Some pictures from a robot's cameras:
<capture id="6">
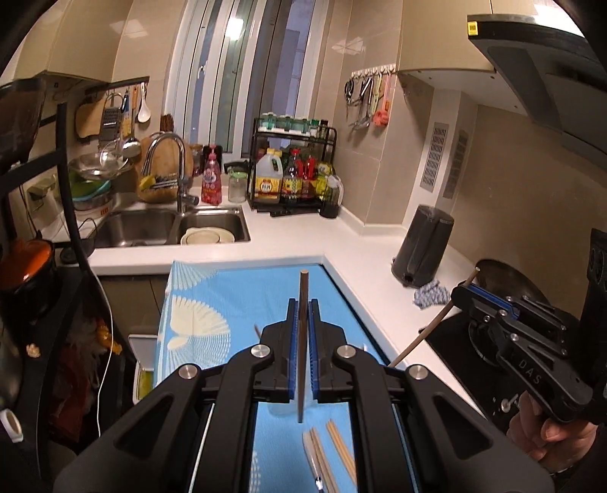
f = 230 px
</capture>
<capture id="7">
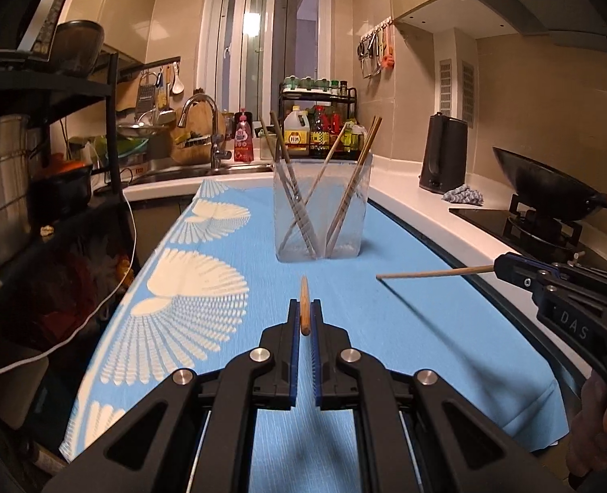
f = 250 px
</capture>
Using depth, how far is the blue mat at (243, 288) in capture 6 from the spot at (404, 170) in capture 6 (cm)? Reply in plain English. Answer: Around 76.4 cm.
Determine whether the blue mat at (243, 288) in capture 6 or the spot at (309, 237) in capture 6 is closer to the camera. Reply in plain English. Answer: That would be the blue mat at (243, 288) in capture 6.
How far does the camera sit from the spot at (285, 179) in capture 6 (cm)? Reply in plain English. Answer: 103.7 cm or so.
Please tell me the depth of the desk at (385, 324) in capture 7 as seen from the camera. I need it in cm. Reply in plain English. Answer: Roughly 26.0 cm from the viewpoint.
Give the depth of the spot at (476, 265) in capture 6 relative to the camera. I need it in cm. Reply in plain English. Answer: Maybe 51.5 cm.
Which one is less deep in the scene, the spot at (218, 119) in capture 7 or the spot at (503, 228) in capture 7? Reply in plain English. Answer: The spot at (503, 228) in capture 7, it seems.
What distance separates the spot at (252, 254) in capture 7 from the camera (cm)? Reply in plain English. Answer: The spot at (252, 254) in capture 7 sits about 40.7 cm away.
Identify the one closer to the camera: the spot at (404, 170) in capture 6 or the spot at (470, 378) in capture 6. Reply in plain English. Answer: The spot at (470, 378) in capture 6 is nearer the lens.
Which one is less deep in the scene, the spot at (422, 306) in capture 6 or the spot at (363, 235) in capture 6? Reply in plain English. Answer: The spot at (422, 306) in capture 6 is the nearer one.
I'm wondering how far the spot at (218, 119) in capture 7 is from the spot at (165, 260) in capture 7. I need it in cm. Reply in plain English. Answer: Close to 101.4 cm.
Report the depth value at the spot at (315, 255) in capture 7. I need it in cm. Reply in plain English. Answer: Estimated at 39.9 cm.
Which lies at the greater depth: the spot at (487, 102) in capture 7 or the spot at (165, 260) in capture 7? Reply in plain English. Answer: I'd go with the spot at (487, 102) in capture 7.
